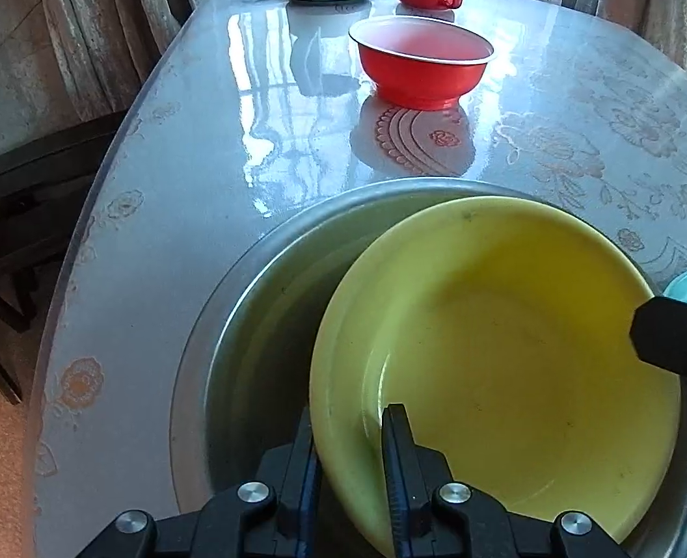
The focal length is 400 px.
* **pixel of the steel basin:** x=251, y=324
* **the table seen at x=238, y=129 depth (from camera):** 10.6 inches
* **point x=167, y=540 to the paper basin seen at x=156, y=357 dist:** no paper basin in this image
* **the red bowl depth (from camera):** 9.1 inches
